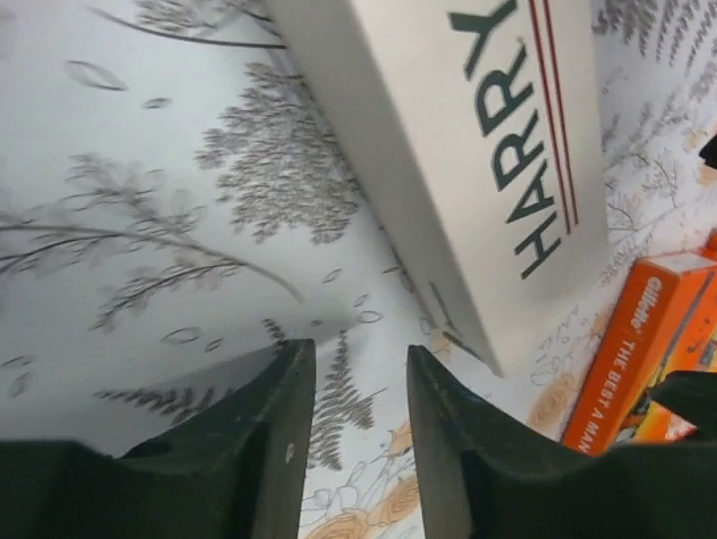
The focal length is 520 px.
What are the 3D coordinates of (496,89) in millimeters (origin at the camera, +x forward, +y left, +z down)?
(106, -28, -36)

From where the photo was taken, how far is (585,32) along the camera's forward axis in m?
0.12

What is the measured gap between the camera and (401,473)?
0.21 metres

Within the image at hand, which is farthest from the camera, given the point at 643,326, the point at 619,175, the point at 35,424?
the point at 643,326

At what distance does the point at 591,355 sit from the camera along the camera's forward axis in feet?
0.95

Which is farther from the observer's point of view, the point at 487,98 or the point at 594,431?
the point at 594,431

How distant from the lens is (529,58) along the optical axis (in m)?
0.11

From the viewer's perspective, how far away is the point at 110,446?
0.12 m

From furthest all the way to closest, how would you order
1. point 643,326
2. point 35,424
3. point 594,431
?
point 594,431, point 643,326, point 35,424

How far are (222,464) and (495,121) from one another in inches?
3.33

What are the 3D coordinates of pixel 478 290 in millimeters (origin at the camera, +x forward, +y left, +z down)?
(132, -31, 5)

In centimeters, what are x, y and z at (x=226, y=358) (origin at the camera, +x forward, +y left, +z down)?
(13.6, 3.5, 2.3)

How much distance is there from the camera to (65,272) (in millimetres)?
103

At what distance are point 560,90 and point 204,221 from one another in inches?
3.37

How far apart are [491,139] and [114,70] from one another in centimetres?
7.4

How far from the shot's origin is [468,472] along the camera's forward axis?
6.7cm

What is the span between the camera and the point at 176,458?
68 mm

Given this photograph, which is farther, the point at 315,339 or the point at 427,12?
the point at 315,339

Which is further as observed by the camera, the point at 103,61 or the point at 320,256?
the point at 320,256

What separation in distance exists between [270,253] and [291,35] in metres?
0.05

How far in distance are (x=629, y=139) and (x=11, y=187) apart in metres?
0.22

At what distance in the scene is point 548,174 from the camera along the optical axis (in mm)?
129
